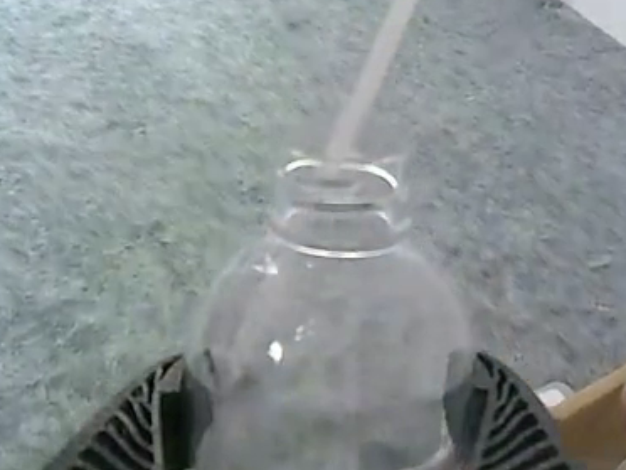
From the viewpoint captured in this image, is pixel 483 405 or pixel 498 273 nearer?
pixel 483 405

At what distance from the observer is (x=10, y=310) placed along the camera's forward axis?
268 millimetres

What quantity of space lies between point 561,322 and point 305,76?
0.573ft

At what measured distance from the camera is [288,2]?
16.86 inches

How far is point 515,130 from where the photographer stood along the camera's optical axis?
1.320 ft

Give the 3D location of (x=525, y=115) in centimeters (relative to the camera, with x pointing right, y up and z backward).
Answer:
(11.8, 6.6, -41.4)

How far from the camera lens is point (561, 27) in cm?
48.3

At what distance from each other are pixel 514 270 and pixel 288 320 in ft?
0.75

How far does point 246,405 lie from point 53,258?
18.2 centimetres

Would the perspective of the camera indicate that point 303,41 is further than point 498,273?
Yes

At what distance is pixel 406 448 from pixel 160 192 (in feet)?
0.68

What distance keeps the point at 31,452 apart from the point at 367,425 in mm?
148

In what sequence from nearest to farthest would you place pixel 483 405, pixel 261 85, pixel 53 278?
pixel 483 405, pixel 53 278, pixel 261 85

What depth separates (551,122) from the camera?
41.2 cm

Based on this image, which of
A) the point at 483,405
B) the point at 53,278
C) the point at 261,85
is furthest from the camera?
the point at 261,85

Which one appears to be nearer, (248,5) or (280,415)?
(280,415)

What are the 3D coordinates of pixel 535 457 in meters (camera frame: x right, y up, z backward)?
(0.029, -0.029, -0.097)

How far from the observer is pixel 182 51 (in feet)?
1.25

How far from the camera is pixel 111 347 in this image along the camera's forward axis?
0.26 metres

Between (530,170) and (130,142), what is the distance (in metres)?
0.20

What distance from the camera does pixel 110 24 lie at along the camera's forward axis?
15.24 inches

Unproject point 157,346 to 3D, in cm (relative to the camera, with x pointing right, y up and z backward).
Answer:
(-5.3, -3.8, -26.6)

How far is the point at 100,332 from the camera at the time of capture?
0.27 m
